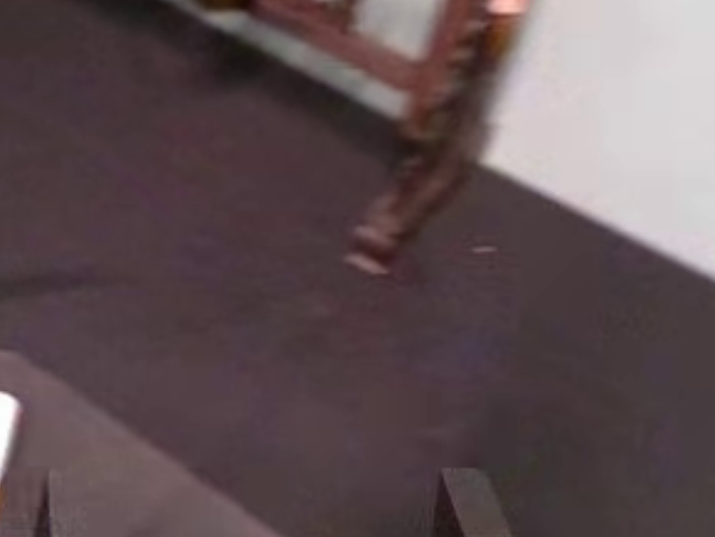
Estimate the distance that separates the spot at pixel (x=279, y=55) and the spot at pixel (x=329, y=439).
[a] 23 cm
[b] 10 cm
Answer:
[a]
Checking: how far is the spot at pixel (x=62, y=80) from my camera right now?
[a] 42 cm
[b] 59 cm
Answer:
[a]
Is the camera closer to the spot at pixel (x=329, y=439) than to the spot at pixel (x=279, y=55)?
[a] No
[b] Yes
Answer:
[b]
Guess how far the spot at pixel (x=459, y=126) is from the lens.
[a] 59 cm
[b] 37 cm
Answer:
[b]
Out of the spot at pixel (x=302, y=198) and the spot at pixel (x=122, y=378), which is closer in?
[a] the spot at pixel (x=122, y=378)
[b] the spot at pixel (x=302, y=198)
Answer:
[a]
